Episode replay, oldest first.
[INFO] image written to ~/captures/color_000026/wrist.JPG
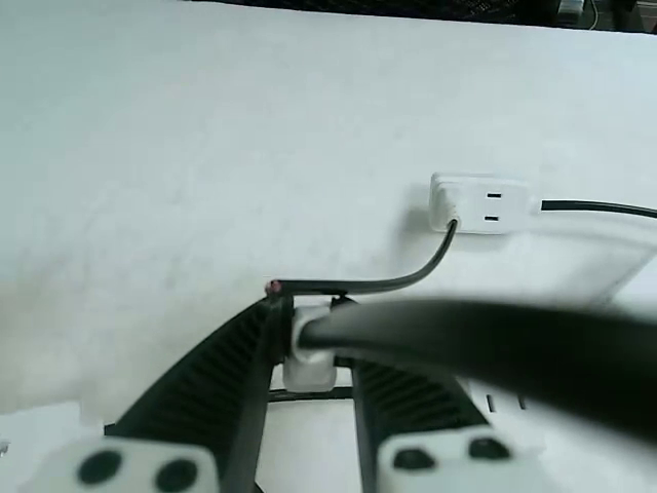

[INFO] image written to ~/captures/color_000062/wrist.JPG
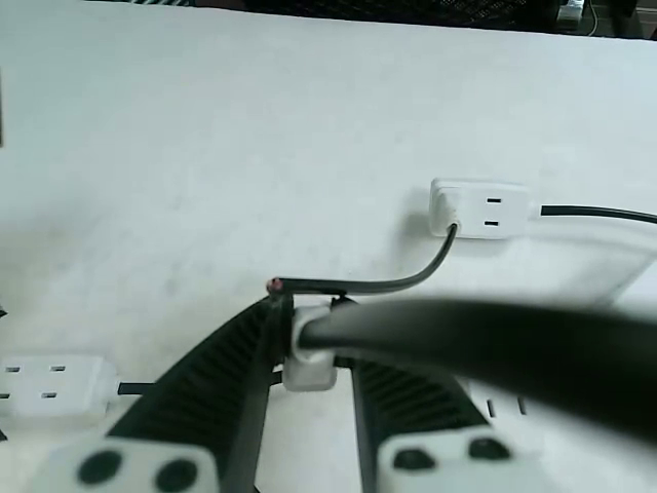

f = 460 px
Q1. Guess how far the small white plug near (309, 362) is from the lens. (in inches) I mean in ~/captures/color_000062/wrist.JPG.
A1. 4.7 in

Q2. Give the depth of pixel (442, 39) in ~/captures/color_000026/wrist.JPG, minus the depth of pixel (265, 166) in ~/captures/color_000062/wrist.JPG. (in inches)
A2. 2.3 in

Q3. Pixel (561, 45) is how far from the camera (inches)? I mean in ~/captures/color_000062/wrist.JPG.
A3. 14.3 in

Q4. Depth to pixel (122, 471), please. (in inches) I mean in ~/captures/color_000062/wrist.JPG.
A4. 2.8 in

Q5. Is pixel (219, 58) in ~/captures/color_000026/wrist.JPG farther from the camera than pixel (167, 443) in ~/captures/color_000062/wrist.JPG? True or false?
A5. True

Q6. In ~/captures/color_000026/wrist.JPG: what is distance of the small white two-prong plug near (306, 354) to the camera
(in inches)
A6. 4.6 in

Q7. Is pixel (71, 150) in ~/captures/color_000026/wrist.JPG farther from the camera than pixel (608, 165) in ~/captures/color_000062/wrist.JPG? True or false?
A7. True

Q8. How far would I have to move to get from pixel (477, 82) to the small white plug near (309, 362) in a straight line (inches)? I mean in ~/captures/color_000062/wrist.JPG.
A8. 11.5 in

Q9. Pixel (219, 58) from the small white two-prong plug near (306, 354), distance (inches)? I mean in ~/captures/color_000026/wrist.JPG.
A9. 13.1 in

